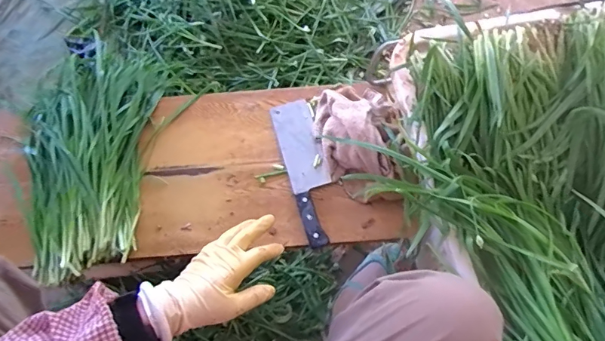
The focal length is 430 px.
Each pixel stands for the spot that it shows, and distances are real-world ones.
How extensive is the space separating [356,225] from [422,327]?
27.7 cm

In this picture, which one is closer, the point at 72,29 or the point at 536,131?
the point at 536,131

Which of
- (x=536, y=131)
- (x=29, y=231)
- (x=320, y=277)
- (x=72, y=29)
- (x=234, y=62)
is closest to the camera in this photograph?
(x=536, y=131)

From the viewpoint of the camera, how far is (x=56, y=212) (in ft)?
2.197

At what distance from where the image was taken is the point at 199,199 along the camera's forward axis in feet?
2.363

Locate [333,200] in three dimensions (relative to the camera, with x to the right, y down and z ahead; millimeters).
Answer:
(51, 50, 720)

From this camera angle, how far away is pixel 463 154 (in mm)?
620

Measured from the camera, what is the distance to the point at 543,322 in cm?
52.9

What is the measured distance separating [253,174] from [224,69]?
384 millimetres

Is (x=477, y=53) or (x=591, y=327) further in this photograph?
(x=477, y=53)

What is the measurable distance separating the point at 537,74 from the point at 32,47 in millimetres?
1166

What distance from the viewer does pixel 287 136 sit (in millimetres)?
757

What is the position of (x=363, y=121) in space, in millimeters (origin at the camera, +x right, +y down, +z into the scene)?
(97, -78, 689)

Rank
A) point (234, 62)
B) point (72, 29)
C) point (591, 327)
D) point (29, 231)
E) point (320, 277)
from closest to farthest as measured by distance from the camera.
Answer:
point (591, 327) < point (29, 231) < point (320, 277) < point (234, 62) < point (72, 29)

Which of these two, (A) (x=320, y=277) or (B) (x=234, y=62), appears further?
(B) (x=234, y=62)

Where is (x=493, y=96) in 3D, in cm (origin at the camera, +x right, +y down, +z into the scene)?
(26.9, -10.3, 60.6)

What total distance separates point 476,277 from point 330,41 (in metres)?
0.703

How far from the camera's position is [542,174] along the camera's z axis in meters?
0.617

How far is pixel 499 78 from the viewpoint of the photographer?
0.590m

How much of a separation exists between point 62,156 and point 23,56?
619mm

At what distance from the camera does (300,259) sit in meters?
0.904

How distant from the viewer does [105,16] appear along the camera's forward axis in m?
1.095

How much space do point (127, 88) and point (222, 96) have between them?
17.0cm
